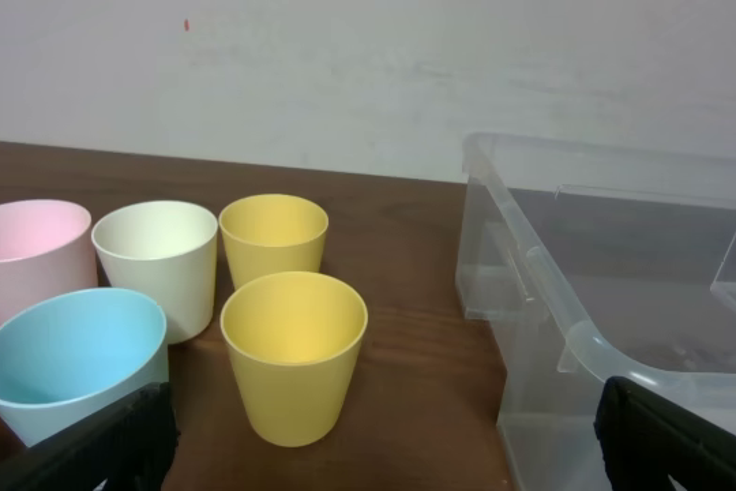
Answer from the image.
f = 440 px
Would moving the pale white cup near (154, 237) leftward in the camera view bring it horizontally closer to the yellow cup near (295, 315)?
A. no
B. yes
A. no
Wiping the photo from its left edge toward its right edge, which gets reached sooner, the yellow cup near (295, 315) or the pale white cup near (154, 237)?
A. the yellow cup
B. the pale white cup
B. the pale white cup
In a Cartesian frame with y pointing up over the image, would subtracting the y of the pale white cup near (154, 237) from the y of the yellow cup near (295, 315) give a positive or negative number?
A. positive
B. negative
B. negative
